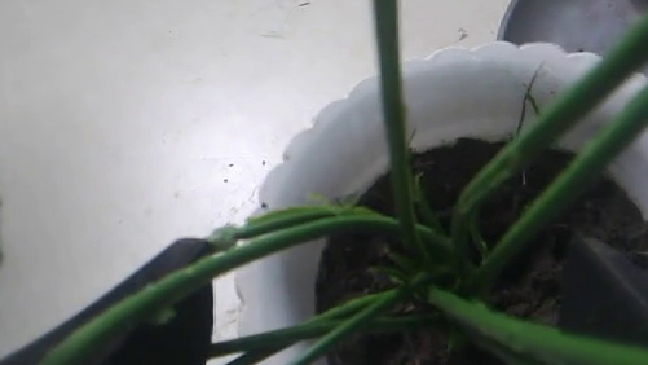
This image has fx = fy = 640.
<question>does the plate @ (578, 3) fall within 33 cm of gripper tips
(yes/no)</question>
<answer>yes</answer>
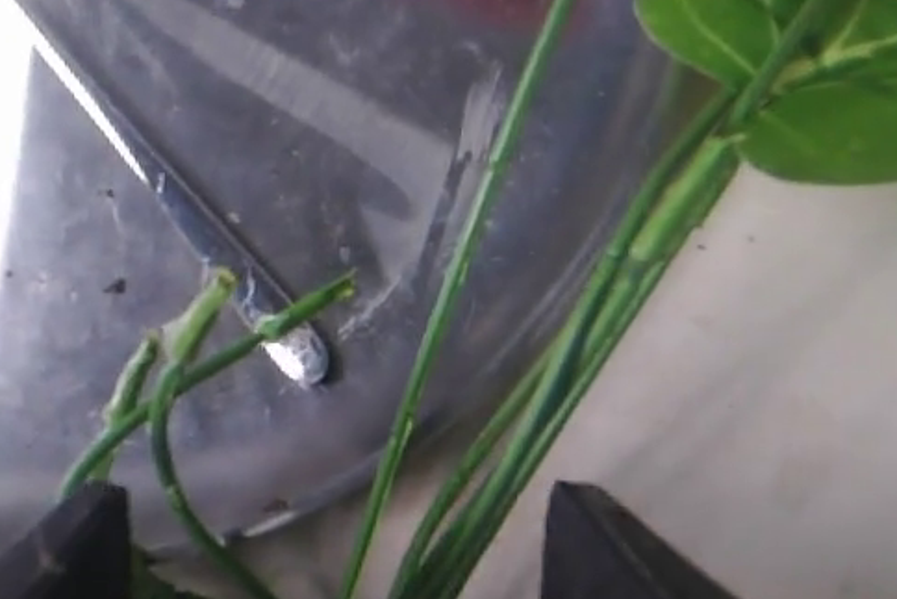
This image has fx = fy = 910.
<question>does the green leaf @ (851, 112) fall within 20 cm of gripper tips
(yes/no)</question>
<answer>yes</answer>
